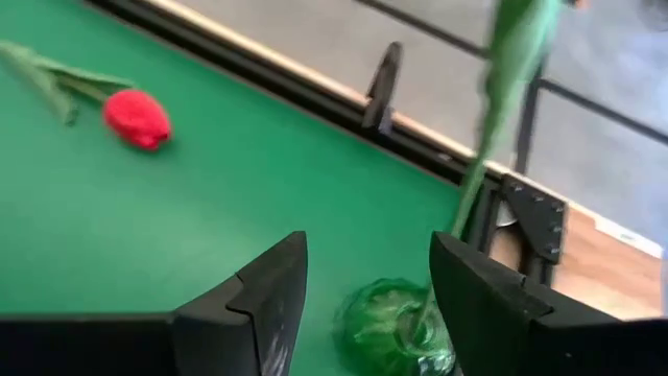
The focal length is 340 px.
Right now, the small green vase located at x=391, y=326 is 129 mm from the gripper tips.
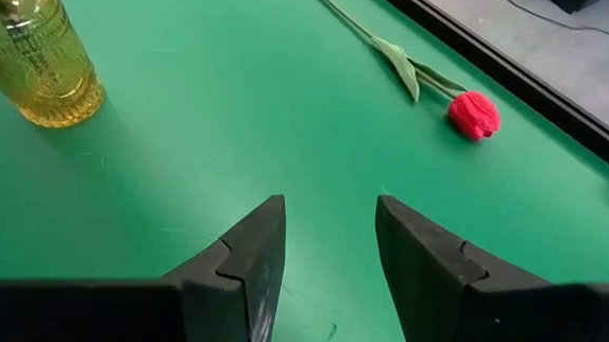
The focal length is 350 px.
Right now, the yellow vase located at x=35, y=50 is 231 mm from the gripper tips.
